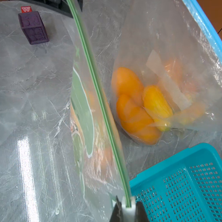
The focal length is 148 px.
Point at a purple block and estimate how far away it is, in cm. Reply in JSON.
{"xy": [33, 27], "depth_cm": 41.8}
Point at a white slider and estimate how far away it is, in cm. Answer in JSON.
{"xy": [129, 211], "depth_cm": 8.3}
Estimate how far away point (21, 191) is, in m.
0.35
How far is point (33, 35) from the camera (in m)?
0.44
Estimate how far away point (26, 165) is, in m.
0.37
